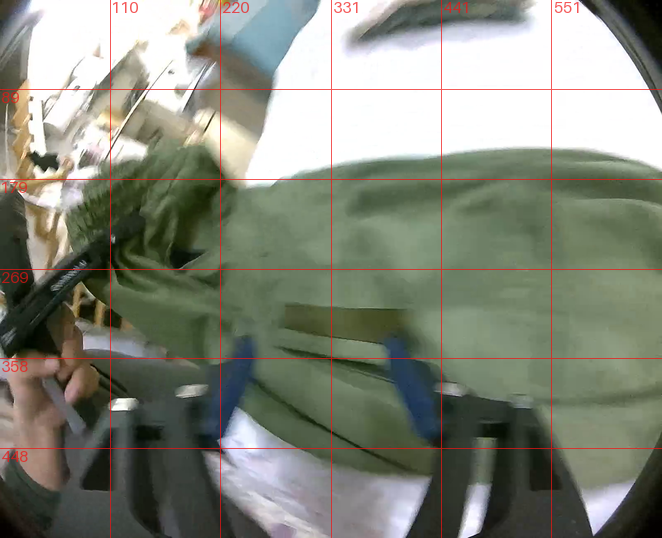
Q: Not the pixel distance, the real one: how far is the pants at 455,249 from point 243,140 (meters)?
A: Close to 1.70 meters.
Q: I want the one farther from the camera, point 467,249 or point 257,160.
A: The more distant is point 257,160.
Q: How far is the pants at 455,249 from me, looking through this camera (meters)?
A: 0.16 meters from the camera.
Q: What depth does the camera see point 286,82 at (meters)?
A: I'd say 0.38 meters.
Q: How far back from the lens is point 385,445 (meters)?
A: It's 0.14 meters away.
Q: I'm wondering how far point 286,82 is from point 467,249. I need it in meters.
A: Roughly 0.44 meters in a straight line.
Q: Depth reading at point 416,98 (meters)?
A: That's 0.23 meters.
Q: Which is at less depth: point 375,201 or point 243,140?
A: Point 375,201 sits closer.
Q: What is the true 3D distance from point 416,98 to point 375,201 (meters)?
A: Close to 0.17 meters.
